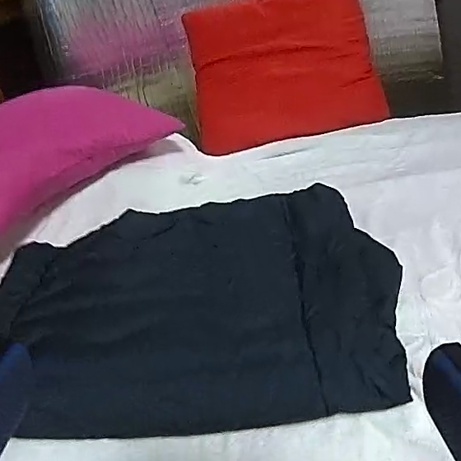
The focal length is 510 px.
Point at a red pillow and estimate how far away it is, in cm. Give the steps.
Location: (285, 65)
Endpoints: (196, 81), (368, 44)
Size in the image = √((368 - 196)² + (81 - 44)²) = 176 px
Real size ≈ 39.0 cm
Depth = focal length · real size / size in the image = 510 · 39.0 / 176 = 113.0 cm
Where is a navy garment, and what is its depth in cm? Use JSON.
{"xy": [239, 314], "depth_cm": 47.9}
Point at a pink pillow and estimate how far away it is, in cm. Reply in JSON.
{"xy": [38, 143], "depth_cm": 80.1}
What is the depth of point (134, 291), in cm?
52.5
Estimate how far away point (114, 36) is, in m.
1.224
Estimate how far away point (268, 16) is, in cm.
109.1
